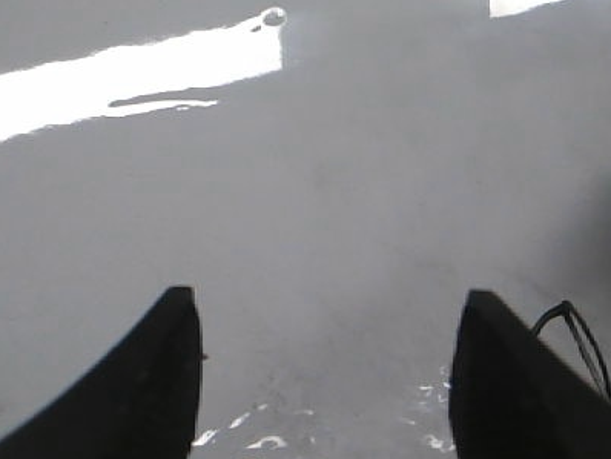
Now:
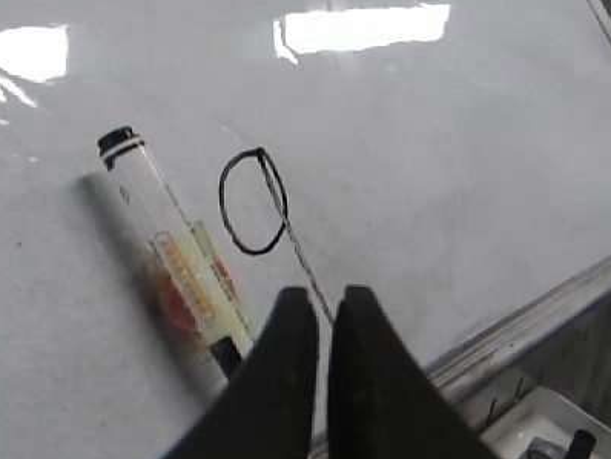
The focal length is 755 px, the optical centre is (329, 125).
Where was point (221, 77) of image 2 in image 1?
[508, 213]
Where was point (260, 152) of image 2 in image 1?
[565, 311]
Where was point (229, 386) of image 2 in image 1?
on the gripper
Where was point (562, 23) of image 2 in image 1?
out of view
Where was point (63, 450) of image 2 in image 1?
out of view
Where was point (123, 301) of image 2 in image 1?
out of view
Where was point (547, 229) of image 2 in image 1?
out of view
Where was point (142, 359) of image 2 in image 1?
out of view
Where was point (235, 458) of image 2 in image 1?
on the gripper
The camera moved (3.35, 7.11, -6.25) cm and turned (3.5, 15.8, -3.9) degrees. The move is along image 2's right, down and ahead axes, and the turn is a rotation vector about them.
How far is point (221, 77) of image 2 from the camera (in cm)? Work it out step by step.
Match in image 1: (508, 213)
Lens distortion: small
With the camera's turn undone = (508, 213) rotated by (-3.5, -15.8, 3.9) degrees = (289, 262)
Shift in y = 262 - 77 = 185 px
Pixels from centre = 262 - 125 = 137 px
Depth = (focal length · move down - pixels from centre · move ahead) / shift = (755 · 7.11 - 137 · (-6.25)) / 185 = (5368.05 - (-856.25)) / 185 = 6224.3 / 185 = 33.6 cm
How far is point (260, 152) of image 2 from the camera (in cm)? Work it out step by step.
Match in image 1: (565, 311)
Lens distortion: small
With the camera's turn undone = (565, 311) rotated by (-3.5, -15.8, 3.9) degrees = (338, 360)
Shift in y = 360 - 152 = 208 px
Pixels from centre = 360 - 125 = 235 px
Depth = (focal length · move down - pixels from centre · move ahead) / shift = (755 · 7.11 - 235 · (-6.25)) / 208 = (5368.05 - (-1468.75)) / 208 = 6836.8 / 208 = 32.9 cm
